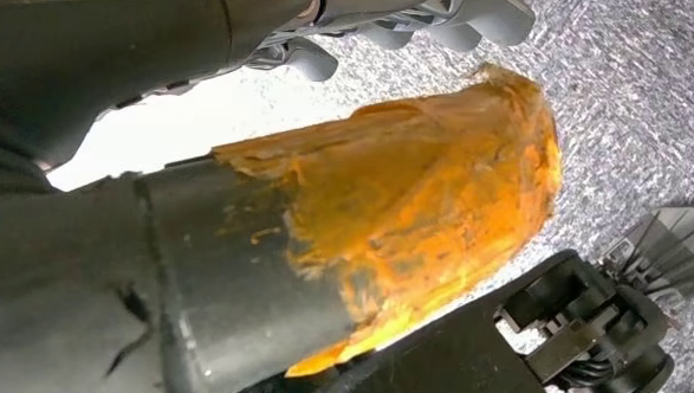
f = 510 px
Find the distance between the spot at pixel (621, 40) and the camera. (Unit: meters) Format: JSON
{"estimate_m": 0.470}
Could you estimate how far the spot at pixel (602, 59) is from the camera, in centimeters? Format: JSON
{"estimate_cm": 48.5}
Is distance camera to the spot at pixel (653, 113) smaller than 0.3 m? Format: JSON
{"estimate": false}
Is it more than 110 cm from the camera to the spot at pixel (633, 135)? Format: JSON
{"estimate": false}
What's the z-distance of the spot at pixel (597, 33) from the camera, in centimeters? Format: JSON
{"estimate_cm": 48.5}
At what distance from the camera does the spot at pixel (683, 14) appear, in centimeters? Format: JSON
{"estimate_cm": 42.8}
